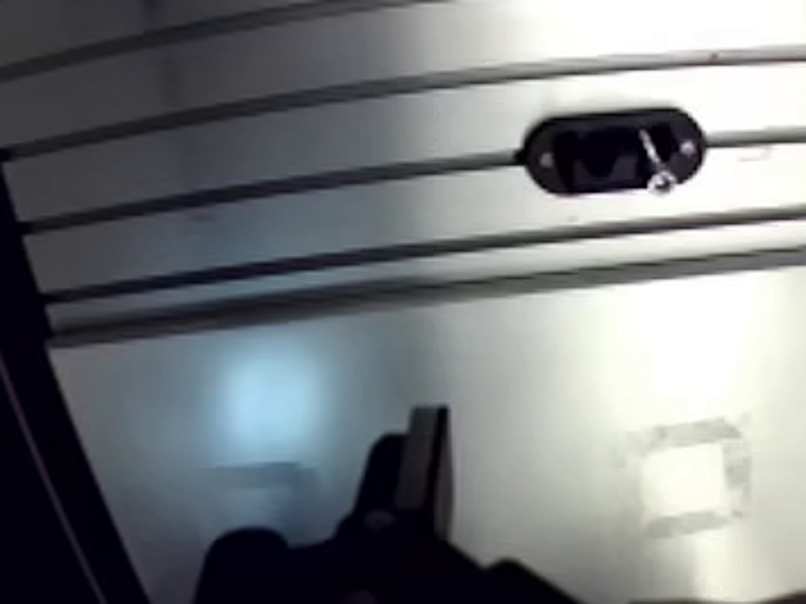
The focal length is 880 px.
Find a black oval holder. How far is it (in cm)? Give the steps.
Pixel: (614, 153)
Endpoints: (516, 157), (706, 147)
Size in pixels = √((706 − 516)² + (157 − 147)²) = 190 px
Physical size ≈ 10.9 cm
Distance from the camera = focal length × physical size / size in pixels = 880 × 10.9 / 190 = 50.5 cm
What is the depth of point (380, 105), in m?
0.475
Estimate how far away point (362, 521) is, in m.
0.122
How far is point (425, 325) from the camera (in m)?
0.529
